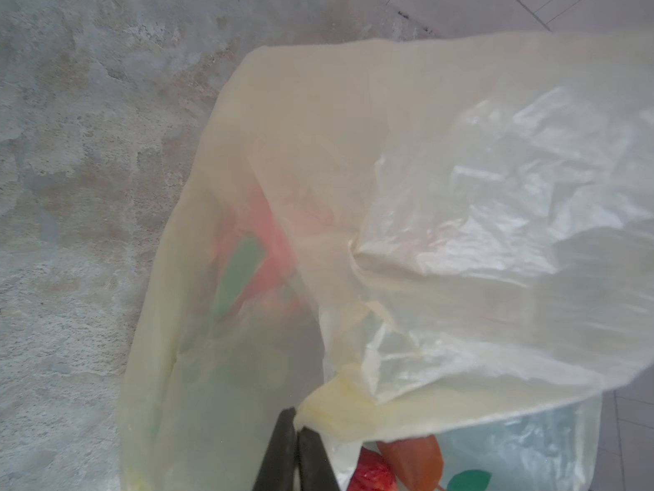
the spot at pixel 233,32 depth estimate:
257 mm
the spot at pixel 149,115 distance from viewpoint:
210 mm
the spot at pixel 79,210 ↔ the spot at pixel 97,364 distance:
102 mm
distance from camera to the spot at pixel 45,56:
176 mm
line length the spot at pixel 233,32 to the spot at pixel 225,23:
9 mm
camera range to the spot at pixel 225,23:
254 mm
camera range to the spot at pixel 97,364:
175 mm
